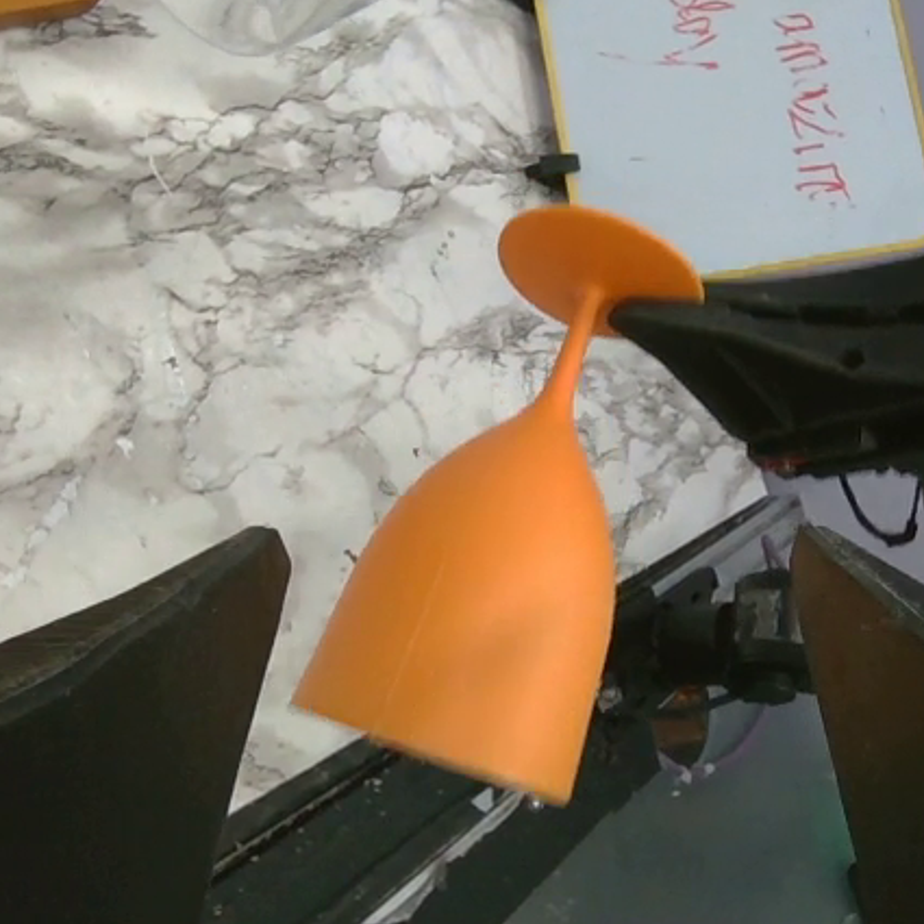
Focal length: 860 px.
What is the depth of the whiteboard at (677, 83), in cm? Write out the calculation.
Actual size: about 27.7 cm
Endpoints: (554, 104), (906, 45)
Size in pixels = sqrt((906 - 554)^2 + (104 - 45)^2) = 357 px
Depth = focal length * actual size / size in pixels = 860 * 27.7 / 357 = 66.7 cm
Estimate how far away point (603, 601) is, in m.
0.238
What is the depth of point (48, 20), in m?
0.384
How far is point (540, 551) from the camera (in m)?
0.227
